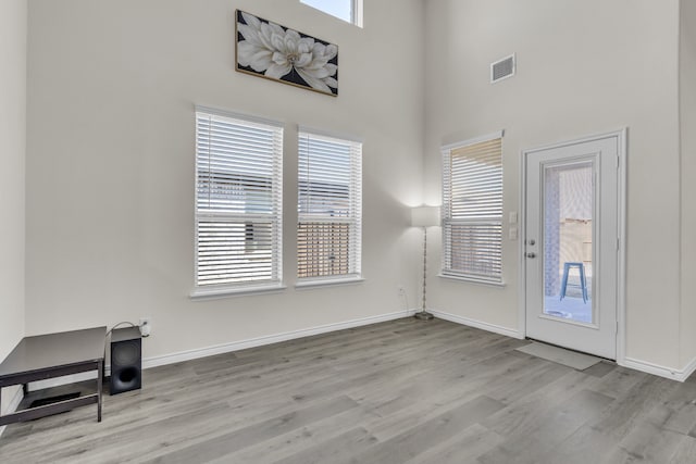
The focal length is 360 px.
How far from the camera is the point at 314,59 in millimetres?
4051

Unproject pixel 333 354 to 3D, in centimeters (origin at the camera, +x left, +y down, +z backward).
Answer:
(14, 120, -347)

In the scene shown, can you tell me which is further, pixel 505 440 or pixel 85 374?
pixel 85 374

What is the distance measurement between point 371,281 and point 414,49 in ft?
10.8

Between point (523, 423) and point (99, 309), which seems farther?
point (99, 309)

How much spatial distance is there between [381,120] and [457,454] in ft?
12.5

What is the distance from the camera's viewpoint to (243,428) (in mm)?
2197

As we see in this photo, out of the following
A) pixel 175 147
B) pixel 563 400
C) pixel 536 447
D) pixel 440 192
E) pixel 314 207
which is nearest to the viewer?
pixel 536 447

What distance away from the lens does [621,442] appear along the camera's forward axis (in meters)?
2.06

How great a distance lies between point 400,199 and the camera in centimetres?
486

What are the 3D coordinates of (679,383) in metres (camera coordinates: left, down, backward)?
(-2.64, 1.20, -2.84)

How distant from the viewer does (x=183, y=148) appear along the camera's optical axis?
10.8 feet

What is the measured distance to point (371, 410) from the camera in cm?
242

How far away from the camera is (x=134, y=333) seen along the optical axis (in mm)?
2852

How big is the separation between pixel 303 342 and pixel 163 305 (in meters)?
1.43

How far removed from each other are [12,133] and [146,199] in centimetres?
96

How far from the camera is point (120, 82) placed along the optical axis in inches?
118

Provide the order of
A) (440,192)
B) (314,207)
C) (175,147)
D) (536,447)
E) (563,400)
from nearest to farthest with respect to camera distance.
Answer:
(536,447) < (563,400) < (175,147) < (314,207) < (440,192)

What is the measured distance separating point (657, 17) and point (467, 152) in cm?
205

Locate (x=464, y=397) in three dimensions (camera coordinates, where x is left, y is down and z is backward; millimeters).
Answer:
(-852, 1205, -2604)

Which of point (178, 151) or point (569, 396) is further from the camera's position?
point (178, 151)

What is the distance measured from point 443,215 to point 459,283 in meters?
0.92

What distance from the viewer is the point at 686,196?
2982 mm
